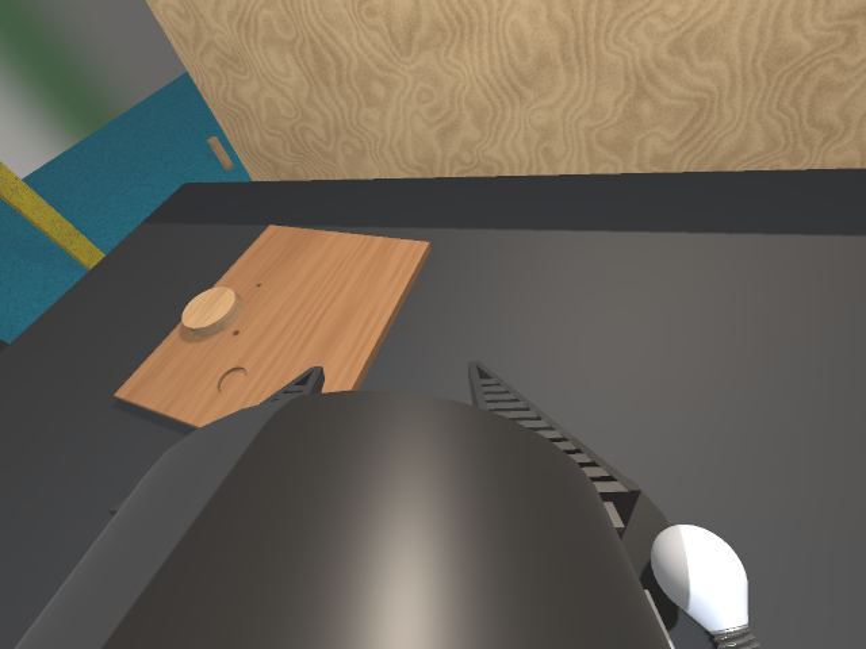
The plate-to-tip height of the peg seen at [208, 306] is 1.1cm.
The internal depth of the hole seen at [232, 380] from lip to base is 0.3cm.
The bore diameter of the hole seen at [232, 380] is 2.2cm.
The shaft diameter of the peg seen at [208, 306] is 4.3cm.
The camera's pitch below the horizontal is 51°.
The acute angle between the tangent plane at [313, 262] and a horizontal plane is 0°.
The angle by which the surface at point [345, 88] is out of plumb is 0°.
